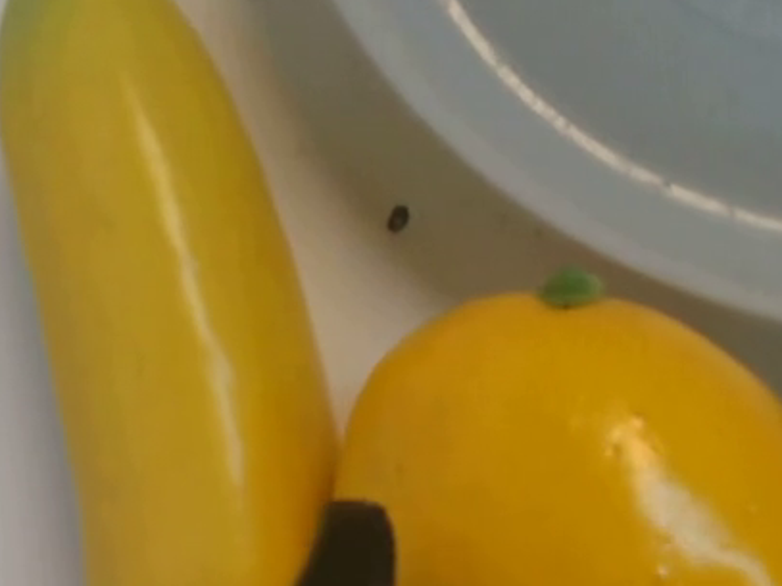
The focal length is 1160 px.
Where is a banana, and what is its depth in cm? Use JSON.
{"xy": [183, 356], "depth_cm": 15.6}
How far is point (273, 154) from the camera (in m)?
0.18
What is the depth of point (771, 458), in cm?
12.0
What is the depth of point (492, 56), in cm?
15.9
